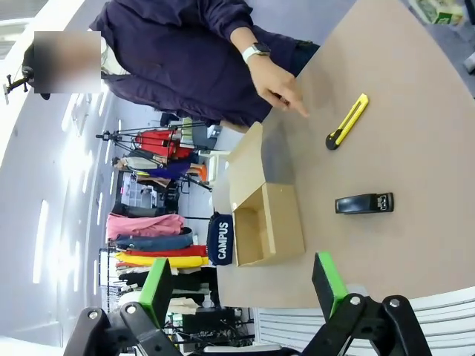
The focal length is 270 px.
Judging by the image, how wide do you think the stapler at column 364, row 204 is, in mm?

30 mm

